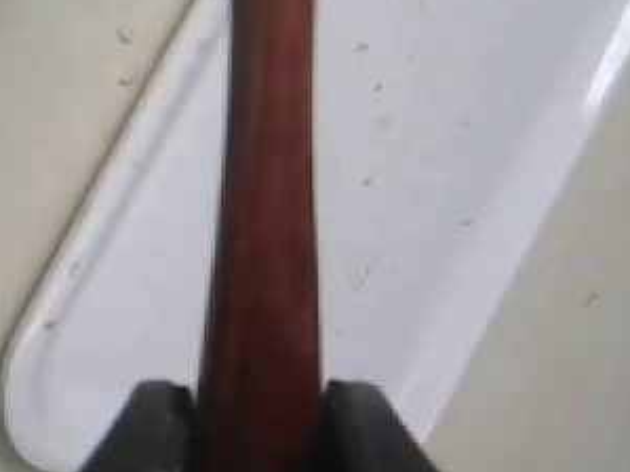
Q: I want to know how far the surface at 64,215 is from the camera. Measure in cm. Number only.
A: 23.1
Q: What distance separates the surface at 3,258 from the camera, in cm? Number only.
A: 22.3
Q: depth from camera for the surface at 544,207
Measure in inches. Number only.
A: 14.8
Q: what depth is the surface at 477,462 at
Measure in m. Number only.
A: 0.436
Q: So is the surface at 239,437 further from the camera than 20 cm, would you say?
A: no
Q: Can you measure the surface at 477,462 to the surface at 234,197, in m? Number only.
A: 0.355
